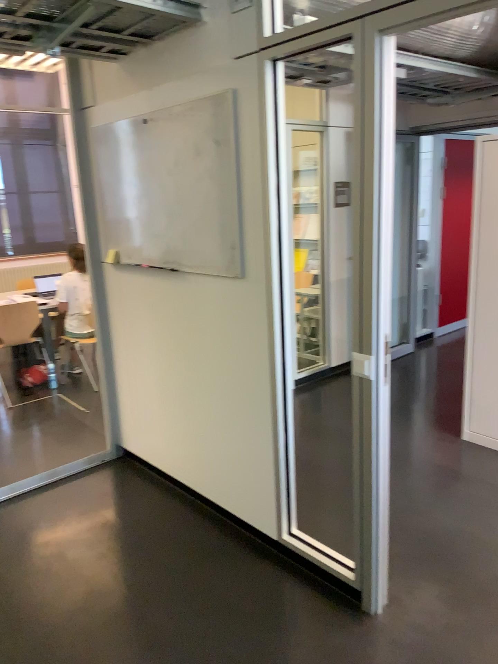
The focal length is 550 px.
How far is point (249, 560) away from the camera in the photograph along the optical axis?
253 centimetres

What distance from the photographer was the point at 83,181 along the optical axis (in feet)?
10.5

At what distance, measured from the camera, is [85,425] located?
4.05 meters

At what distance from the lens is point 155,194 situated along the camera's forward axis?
8.93ft

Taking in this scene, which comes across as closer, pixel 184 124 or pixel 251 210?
pixel 251 210

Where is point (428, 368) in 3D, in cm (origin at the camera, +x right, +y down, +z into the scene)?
(162, 39, 497)

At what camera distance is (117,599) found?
7.55 ft

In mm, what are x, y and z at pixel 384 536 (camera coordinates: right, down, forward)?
(540, 844, 2189)

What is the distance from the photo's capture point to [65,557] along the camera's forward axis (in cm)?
259

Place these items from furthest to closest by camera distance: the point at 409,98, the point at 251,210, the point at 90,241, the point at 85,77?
the point at 409,98
the point at 90,241
the point at 85,77
the point at 251,210

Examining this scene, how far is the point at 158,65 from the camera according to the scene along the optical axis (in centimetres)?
256

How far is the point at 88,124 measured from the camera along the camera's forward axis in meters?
3.07

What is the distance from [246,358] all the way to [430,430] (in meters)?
1.88

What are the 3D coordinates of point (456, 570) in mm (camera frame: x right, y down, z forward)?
(900, 1061, 2377)

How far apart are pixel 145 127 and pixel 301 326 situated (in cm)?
254

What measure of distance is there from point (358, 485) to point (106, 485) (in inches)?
68.3

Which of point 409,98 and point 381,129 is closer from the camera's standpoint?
point 381,129

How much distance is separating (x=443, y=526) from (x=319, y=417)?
1.39 m

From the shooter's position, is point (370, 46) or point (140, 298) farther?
point (140, 298)

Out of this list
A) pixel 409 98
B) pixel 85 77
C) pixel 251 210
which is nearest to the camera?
pixel 251 210

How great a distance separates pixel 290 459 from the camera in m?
2.49

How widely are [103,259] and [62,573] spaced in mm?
1700

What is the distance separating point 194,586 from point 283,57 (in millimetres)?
2168
